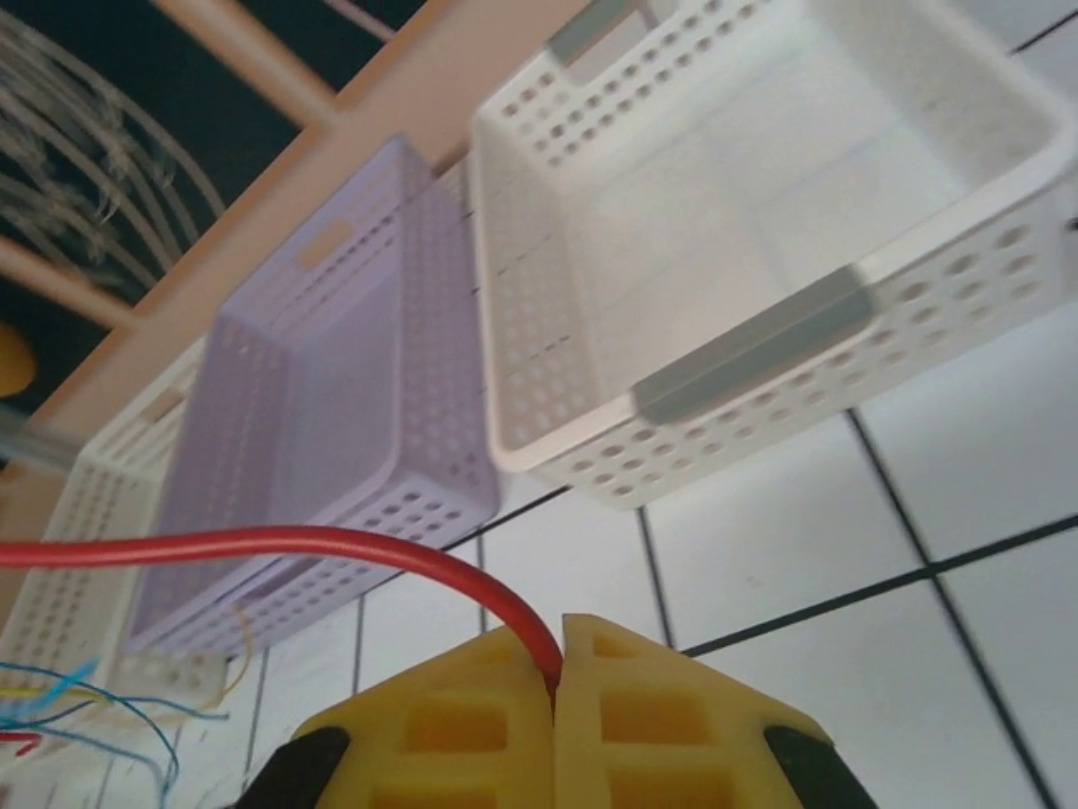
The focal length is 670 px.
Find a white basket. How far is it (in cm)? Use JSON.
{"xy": [753, 211], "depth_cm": 34.4}
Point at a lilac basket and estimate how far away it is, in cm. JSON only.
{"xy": [334, 412], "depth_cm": 54.4}
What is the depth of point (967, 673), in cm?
20.1
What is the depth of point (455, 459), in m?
0.351
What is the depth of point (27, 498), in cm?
82.7
